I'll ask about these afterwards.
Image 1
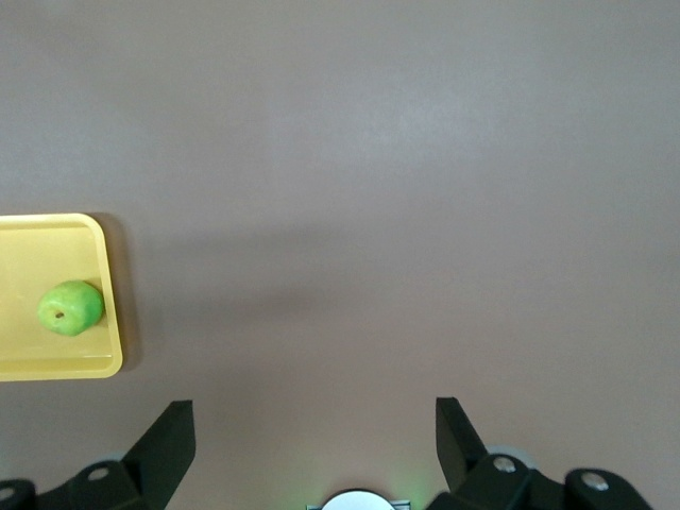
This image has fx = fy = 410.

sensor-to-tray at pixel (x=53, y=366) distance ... 66.3 cm
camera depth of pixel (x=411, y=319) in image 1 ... 65.9 cm
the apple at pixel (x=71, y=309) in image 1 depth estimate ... 58.6 cm
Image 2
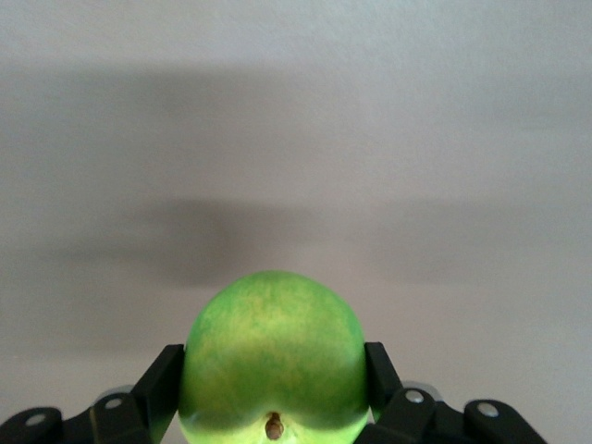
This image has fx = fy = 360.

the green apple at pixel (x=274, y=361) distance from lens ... 12.4 cm
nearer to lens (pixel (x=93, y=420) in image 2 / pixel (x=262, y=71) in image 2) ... pixel (x=93, y=420) in image 2
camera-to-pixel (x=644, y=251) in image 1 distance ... 63.4 cm
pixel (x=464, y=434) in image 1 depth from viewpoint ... 12.0 cm
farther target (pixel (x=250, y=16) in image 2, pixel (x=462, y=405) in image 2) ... pixel (x=462, y=405) in image 2
